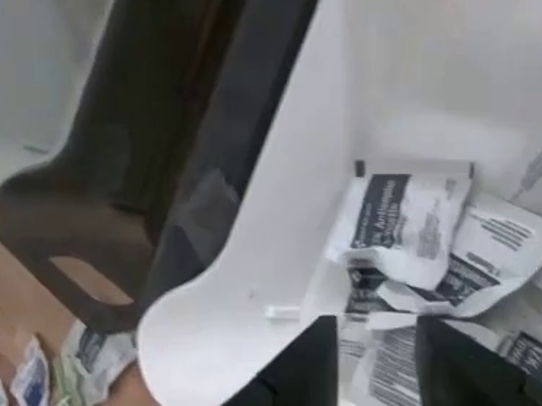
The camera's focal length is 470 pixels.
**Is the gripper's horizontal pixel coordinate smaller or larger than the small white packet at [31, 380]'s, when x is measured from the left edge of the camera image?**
larger

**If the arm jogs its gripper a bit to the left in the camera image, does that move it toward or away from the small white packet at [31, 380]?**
toward

